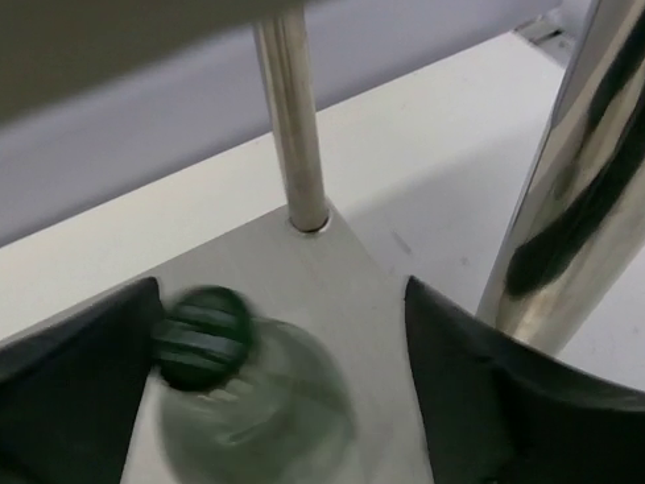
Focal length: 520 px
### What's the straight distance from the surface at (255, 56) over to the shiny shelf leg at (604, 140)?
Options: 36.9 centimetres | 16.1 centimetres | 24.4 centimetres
36.9 centimetres

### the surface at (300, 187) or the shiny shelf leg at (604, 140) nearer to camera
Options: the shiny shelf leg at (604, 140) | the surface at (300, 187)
the shiny shelf leg at (604, 140)

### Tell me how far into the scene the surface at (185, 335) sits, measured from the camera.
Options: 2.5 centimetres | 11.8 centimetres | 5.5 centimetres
11.8 centimetres

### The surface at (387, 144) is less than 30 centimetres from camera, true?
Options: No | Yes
No

